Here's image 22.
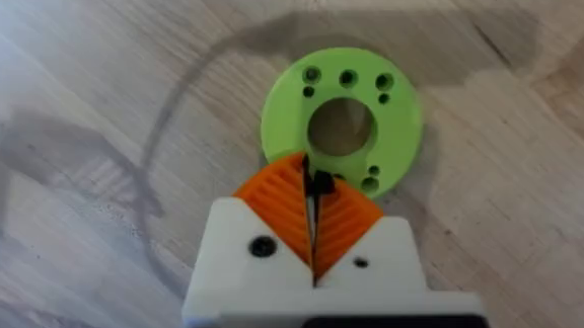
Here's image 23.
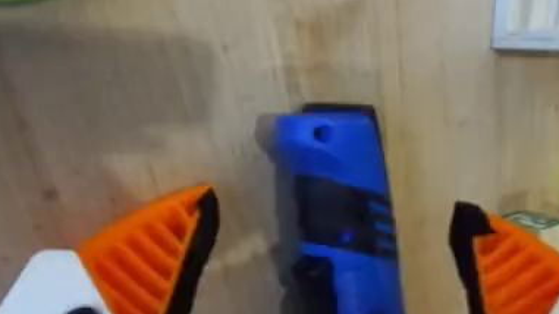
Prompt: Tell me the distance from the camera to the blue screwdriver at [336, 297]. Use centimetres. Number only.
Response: 20.0

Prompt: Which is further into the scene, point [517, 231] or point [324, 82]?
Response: point [324, 82]

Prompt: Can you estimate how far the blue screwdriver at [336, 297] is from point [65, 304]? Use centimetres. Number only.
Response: 9.4

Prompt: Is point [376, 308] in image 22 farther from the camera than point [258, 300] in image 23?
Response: No.

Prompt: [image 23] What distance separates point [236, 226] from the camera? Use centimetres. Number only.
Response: 21.4

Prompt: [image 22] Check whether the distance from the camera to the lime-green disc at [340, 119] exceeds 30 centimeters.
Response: No.

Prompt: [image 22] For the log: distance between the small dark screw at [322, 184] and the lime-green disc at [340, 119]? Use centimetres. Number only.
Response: 5.0

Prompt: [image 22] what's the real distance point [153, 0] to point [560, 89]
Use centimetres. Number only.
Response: 23.4

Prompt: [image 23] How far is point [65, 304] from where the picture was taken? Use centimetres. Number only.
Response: 15.5

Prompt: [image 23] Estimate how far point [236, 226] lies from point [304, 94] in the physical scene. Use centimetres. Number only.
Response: 6.0

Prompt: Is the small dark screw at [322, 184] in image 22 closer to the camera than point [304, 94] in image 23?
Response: Yes.

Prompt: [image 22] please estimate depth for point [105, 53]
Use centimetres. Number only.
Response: 21.4

